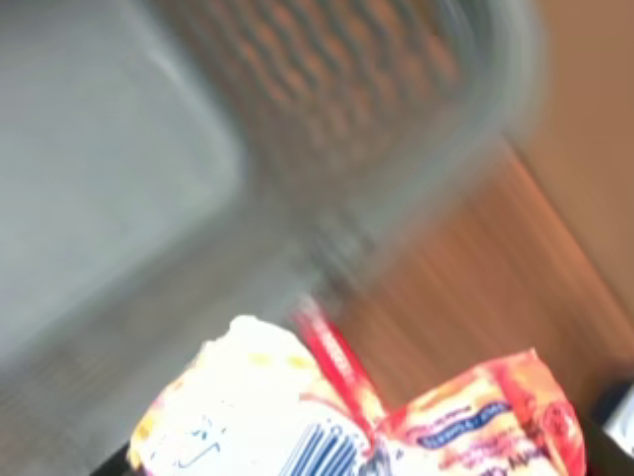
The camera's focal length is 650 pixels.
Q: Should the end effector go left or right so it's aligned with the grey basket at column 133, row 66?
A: left
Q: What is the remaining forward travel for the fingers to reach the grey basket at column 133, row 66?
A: 38.5 centimeters
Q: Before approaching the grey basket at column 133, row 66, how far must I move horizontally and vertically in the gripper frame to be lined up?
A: 17.4 centimeters left; 4.2 centimeters down
